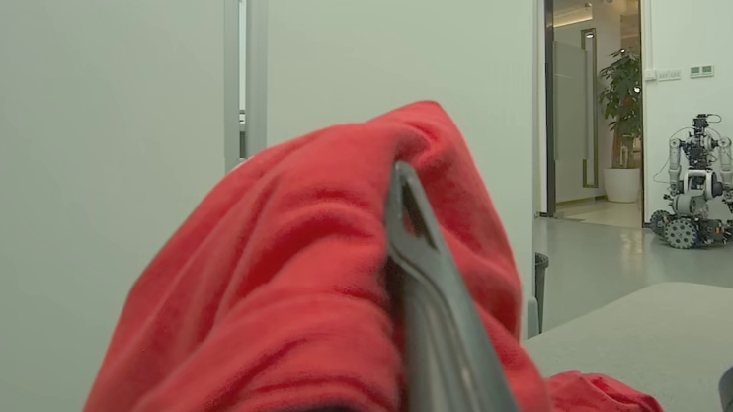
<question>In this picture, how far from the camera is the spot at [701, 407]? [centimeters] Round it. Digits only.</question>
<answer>65</answer>
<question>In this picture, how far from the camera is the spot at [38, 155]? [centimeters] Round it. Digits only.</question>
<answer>65</answer>
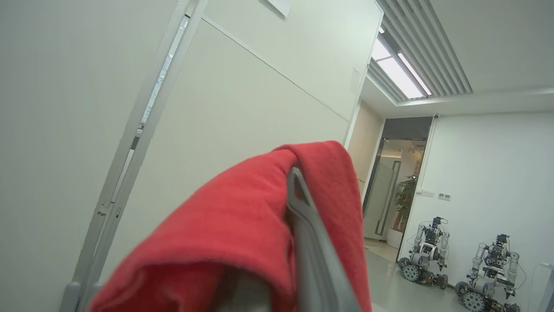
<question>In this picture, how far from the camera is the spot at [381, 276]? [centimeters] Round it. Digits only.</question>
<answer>261</answer>
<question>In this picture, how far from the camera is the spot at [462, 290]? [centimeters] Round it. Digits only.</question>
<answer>246</answer>
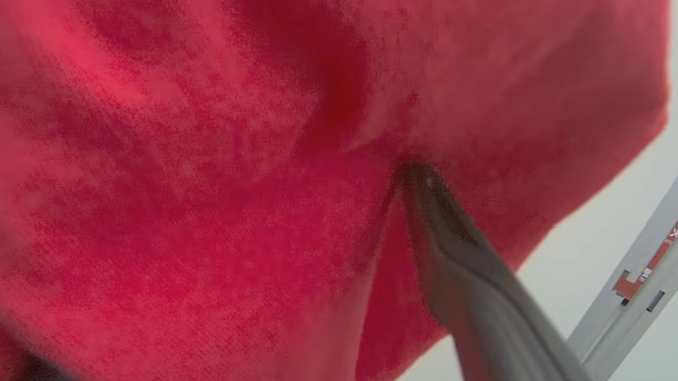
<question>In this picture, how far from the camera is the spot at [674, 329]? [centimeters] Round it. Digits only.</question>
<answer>75</answer>
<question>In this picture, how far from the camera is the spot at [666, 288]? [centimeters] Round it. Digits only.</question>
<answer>74</answer>
